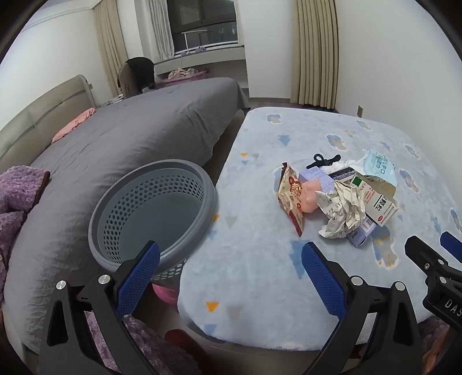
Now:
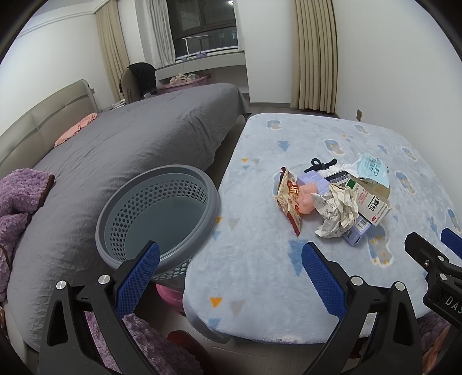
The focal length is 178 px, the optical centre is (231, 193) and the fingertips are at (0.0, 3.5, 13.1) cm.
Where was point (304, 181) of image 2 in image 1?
[307, 177]
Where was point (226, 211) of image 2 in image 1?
[224, 208]
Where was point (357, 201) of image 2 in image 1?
[363, 200]
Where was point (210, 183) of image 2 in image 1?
[207, 179]
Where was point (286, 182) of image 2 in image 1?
[287, 178]
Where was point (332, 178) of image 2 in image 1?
[336, 175]
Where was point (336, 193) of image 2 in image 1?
[341, 191]
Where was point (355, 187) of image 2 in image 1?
[361, 184]
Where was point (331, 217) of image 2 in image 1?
[337, 217]
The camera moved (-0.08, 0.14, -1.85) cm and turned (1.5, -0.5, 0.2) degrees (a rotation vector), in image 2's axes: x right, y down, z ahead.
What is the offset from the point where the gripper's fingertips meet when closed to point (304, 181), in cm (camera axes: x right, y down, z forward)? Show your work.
Match in image 1: (307, 177)
Lens distortion: small
Corrected for the turn = (307, 177) rotated by (-1.5, 0.5, -0.2) degrees = (309, 181)
Disparity in x = 309 - 304 = 5 px, too small to triangulate
Depth by eye ~ 28.4 cm
Right of the camera ~ 12.5 cm
Down from the camera ~ -2.0 cm
From the fingertips = (right, down, depth) - fingertips = (12.5, -2.0, 28.4) - (0.0, 3.5, 13.1) = (12.5, -5.5, 15.3) cm
Would closing now pinch that exact spot? no
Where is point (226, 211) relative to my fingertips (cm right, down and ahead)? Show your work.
Match in image 1: (224, 208)
Lens distortion: small
Corrected for the turn = (224, 208) rotated by (-1.5, 0.5, -0.2) degrees = (226, 213)
Disparity in y = 213 - 211 = 2 px, too small to triangulate
Depth by eye ~ 29.9 cm
Right of the camera ~ -0.8 cm
Down from the camera ~ 3.2 cm
From the fingertips = (right, down, depth) - fingertips = (-0.8, 3.2, 29.9) - (0.0, 3.5, 13.1) = (-0.8, -0.3, 16.8) cm
Would closing now pinch that exact spot? no
